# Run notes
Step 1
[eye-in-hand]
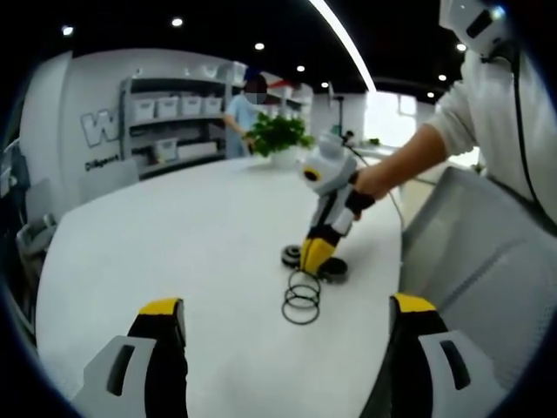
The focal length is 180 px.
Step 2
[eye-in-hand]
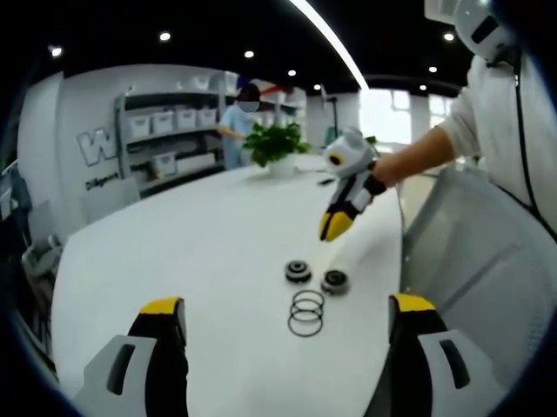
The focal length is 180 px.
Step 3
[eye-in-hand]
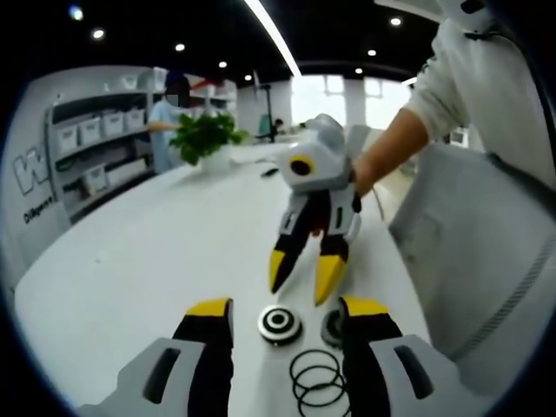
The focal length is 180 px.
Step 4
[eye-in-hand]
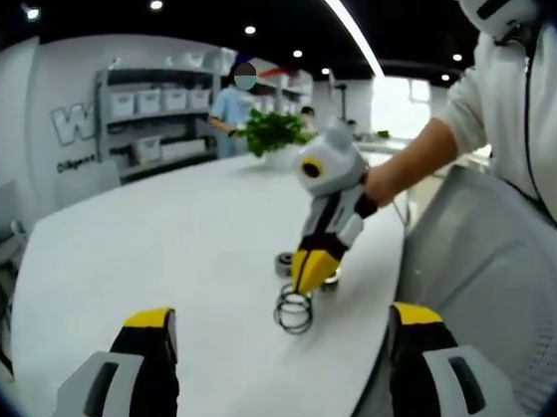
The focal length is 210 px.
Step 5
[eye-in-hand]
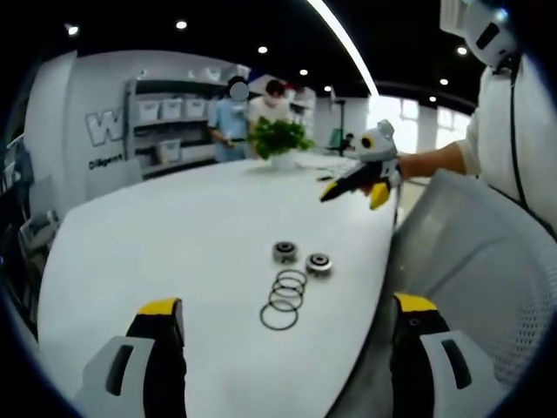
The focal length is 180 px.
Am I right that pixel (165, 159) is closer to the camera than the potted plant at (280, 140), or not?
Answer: No.
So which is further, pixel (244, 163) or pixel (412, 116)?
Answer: Pixel (412, 116).
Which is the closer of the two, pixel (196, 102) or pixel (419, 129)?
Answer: Pixel (196, 102).
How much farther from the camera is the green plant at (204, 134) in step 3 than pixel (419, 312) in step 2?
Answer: 23.6 inches.
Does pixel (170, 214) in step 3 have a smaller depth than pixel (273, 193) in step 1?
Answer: Yes.
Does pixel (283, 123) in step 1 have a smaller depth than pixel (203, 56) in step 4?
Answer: Yes.
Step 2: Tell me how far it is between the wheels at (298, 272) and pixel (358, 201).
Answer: 5.6 inches.
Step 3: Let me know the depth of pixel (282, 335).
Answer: 5.6 inches.
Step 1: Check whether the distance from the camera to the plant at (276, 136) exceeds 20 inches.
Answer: Yes.
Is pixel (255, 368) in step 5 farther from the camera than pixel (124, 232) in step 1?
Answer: No.
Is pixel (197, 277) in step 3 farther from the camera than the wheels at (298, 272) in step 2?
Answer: No.
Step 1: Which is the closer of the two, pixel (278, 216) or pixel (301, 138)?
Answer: Pixel (278, 216).
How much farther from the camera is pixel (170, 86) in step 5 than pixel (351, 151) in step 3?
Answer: 27.9 inches.
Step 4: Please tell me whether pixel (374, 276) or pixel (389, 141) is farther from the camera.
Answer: Pixel (389, 141).
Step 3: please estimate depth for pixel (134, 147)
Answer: 79.1 inches.
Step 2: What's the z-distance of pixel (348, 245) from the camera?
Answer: 14.1 inches.
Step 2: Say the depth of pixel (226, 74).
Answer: 84.3 inches.
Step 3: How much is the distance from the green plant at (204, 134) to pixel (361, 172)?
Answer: 26.1 inches.
